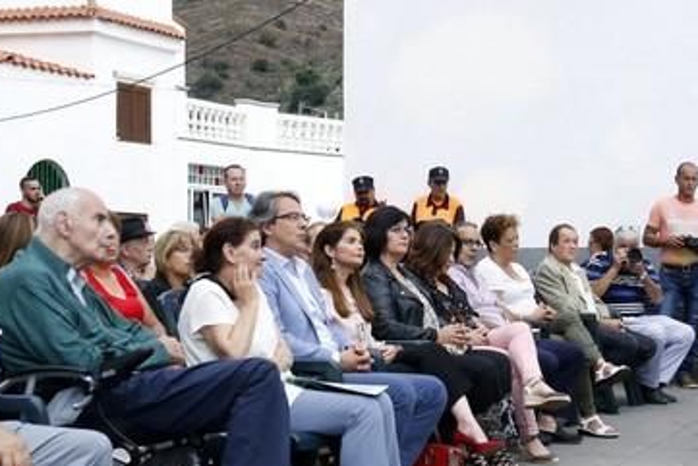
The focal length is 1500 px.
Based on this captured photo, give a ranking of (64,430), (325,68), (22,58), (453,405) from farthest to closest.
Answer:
(325,68) > (22,58) > (453,405) > (64,430)

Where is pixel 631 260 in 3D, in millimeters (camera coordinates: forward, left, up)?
(11470, -2174, -208)

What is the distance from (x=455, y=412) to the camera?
279 inches

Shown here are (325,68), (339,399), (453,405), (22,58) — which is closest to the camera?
(339,399)

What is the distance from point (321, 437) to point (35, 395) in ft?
4.02

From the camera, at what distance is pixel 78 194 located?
5.10 meters

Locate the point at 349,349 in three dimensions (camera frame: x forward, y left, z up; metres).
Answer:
(6.61, 0.00, -0.51)

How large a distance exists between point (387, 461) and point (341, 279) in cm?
146

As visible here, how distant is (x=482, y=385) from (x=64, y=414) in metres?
2.88

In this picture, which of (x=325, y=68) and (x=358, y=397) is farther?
(x=325, y=68)

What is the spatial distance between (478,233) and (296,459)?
14.1 ft

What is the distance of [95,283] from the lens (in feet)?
19.0

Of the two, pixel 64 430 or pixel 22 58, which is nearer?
pixel 64 430

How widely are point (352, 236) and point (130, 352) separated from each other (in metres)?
2.21

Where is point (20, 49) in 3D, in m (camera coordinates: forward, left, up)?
(25.56, 5.46, 3.06)

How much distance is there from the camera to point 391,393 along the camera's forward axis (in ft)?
20.4

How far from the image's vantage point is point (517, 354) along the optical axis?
26.5 ft

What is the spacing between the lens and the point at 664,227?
11.9 metres

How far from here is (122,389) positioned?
5.03m

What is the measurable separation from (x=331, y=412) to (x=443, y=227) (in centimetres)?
250

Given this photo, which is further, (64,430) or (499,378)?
(499,378)

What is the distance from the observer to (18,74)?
22.2 metres

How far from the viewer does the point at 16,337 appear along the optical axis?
4960 mm
